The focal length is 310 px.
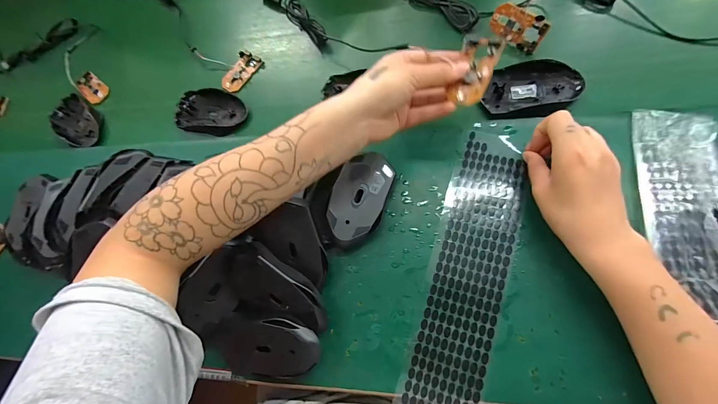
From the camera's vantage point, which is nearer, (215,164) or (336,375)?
(215,164)

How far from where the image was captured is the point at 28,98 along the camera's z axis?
590mm

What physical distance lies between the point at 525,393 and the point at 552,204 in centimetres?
19.6

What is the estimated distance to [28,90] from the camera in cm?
58.8

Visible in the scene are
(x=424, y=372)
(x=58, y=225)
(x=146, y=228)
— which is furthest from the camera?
(x=58, y=225)

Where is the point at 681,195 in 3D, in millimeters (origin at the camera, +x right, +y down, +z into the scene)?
(318, -6, 309)

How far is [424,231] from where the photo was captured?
1.173 ft

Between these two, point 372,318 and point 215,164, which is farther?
point 372,318

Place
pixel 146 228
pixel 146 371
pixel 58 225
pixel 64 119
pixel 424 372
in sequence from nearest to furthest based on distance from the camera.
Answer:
pixel 146 371, pixel 146 228, pixel 424 372, pixel 58 225, pixel 64 119

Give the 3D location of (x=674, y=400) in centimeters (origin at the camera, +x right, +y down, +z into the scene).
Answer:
(25.0, 15.7, 24.9)

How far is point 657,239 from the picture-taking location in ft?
1.006

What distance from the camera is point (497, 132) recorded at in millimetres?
371

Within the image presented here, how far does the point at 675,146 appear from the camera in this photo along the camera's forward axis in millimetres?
319

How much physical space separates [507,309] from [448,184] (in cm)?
14.6

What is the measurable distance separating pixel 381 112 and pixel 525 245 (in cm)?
20.8

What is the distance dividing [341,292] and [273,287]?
76 millimetres

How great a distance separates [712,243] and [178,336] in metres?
0.470

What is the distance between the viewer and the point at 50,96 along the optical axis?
23.80 inches

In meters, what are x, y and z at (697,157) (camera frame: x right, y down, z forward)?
(0.330, -0.043, 0.306)

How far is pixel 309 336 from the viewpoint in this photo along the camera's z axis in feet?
1.012

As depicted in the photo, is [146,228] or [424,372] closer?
[146,228]

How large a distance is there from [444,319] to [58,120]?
26.01 inches

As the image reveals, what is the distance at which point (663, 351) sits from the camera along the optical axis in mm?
249
